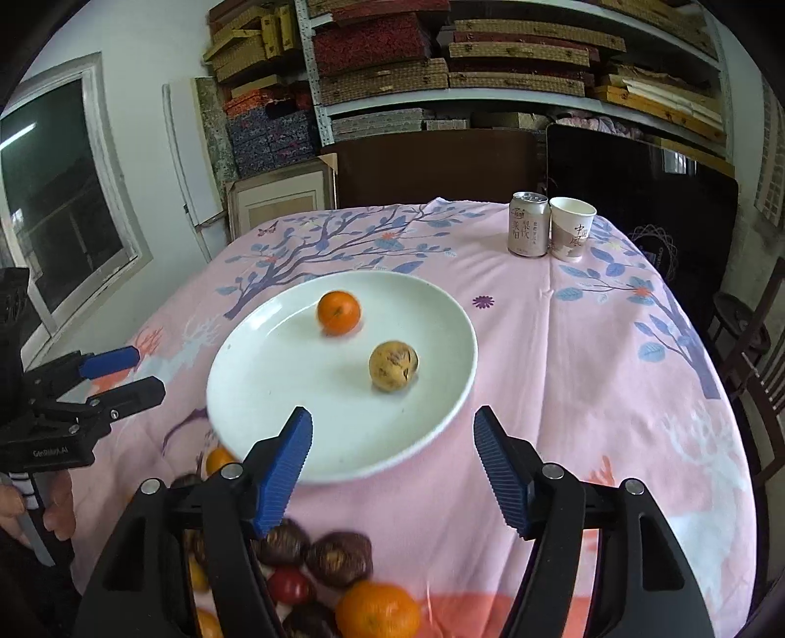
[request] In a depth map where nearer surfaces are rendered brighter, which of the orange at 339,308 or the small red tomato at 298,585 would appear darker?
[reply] The orange.
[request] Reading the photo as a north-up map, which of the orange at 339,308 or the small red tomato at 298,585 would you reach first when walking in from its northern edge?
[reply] The orange.
